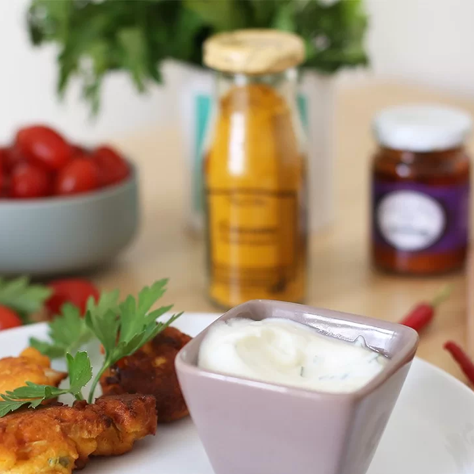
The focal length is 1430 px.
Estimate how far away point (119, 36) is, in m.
0.748
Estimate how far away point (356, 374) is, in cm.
49.8
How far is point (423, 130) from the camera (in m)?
0.716
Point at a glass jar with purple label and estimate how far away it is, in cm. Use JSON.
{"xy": [421, 189], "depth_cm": 72.1}
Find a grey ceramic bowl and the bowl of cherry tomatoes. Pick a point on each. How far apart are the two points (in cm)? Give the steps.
Grey ceramic bowl: at (293, 418), depth ≈ 48.9 cm
Bowl of cherry tomatoes: at (20, 204), depth ≈ 72.7 cm
Gap in the image plane ≈ 15.1 cm
Depth gap = 72.7 - 48.9 = 23.8 cm
Distance = √(gap in the image plane² + depth gap²) = √(15.1² + 23.8²) = 28.2 cm
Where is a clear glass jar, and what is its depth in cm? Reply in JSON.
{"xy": [256, 174], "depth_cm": 68.0}
